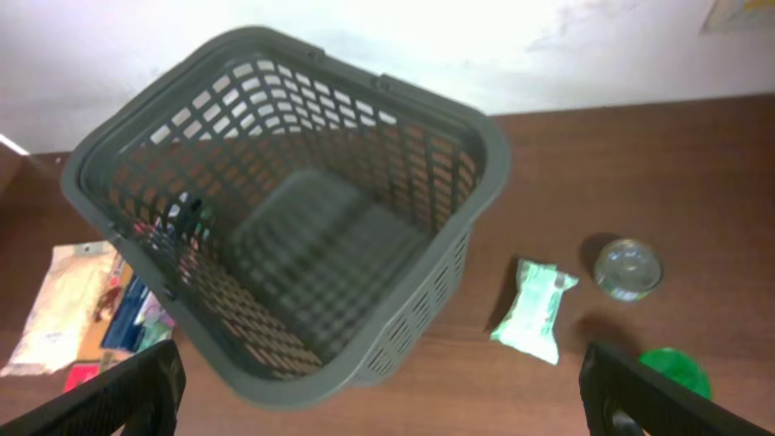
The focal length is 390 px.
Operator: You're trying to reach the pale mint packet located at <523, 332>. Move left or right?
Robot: right
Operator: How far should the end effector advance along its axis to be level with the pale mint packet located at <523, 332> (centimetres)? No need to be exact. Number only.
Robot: 32
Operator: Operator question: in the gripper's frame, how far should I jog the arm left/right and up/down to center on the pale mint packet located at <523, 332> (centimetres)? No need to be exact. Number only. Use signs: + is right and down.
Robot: (17, 26)
